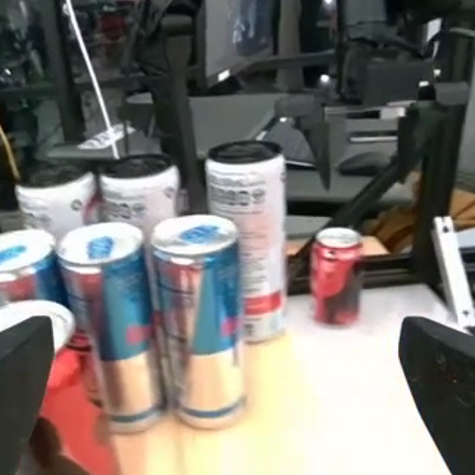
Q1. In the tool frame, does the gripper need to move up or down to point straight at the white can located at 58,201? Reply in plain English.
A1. Shift down.

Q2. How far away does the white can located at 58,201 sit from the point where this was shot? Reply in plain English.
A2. About 0.329m from the camera.

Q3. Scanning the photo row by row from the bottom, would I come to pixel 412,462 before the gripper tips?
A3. Yes.

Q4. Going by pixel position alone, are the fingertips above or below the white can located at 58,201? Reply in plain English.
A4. The fingertips appear below the white can located at 58,201 in the picture.

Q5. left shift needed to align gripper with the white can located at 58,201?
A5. yes

